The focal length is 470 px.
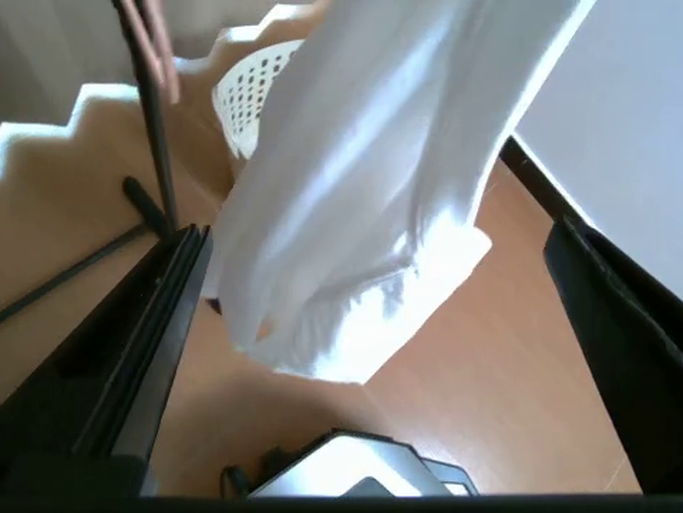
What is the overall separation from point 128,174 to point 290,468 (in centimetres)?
80.5

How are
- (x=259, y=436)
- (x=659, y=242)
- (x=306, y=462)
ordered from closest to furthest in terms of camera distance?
(x=306, y=462), (x=259, y=436), (x=659, y=242)

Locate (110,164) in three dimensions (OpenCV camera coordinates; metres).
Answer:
(-0.577, -0.229, 1.163)

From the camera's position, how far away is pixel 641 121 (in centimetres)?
116.2

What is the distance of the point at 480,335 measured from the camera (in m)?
1.318

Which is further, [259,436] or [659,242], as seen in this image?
[659,242]

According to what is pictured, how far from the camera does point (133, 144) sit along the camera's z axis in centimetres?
119.3

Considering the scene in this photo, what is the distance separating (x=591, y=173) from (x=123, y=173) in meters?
1.290

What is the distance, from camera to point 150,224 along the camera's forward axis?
1133 mm

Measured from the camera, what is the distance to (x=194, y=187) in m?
1.212

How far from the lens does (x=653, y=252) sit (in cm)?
136.5

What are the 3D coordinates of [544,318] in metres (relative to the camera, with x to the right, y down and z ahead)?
(0.606, 0.185, 1.394)

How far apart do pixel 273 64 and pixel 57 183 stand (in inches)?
23.21

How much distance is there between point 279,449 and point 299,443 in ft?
0.161

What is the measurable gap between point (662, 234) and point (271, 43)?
1.260m

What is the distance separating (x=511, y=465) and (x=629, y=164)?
869 mm

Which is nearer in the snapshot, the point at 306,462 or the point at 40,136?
the point at 306,462

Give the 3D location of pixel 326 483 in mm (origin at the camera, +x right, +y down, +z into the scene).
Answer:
(-28, 413, 846)

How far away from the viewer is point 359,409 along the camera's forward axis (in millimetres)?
1164

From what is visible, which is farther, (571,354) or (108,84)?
(571,354)

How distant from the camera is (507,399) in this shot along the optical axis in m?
1.287

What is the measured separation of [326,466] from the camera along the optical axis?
856 mm

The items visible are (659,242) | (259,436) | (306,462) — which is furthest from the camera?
(659,242)
